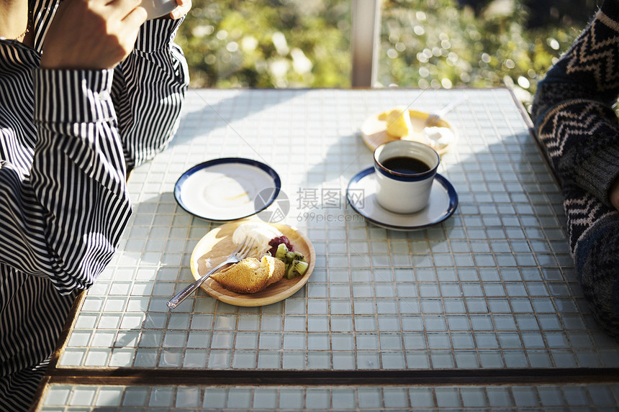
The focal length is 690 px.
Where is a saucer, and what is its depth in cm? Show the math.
Pixel: (401, 221)
Endpoints: (346, 198), (454, 209)
Apparent span = √((454 - 346)² + (209 - 198)²) = 109 px
Physical span ≈ 15.6 cm
Distance from the camera = focal length · physical span / apparent span = 690 · 15.6 / 109 = 98.8 cm
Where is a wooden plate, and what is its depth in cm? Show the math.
Pixel: (224, 248)
Endpoints: (191, 261), (310, 271)
Apparent span = √((310 - 191)² + (271 - 261)²) = 119 px
Physical span ≈ 15.6 cm
Distance from the camera = focal length · physical span / apparent span = 690 · 15.6 / 119 = 90.5 cm
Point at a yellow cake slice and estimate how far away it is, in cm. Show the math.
Pixel: (250, 275)
Endpoints: (211, 278), (285, 267)
Apparent span = √((285 - 211)² + (278 - 267)²) = 75 px
Physical span ≈ 9.2 cm
Distance from the camera = focal length · physical span / apparent span = 690 · 9.2 / 75 = 84.6 cm
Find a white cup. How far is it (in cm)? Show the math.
Pixel: (404, 175)
Endpoints: (399, 212), (409, 140)
Apparent span = √((409 - 399)² + (212 - 140)²) = 73 px
Physical span ≈ 10.1 cm
Distance from the camera = focal length · physical span / apparent span = 690 · 10.1 / 73 = 95.5 cm
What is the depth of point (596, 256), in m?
0.84
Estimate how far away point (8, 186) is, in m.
0.83
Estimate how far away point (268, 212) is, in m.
0.99
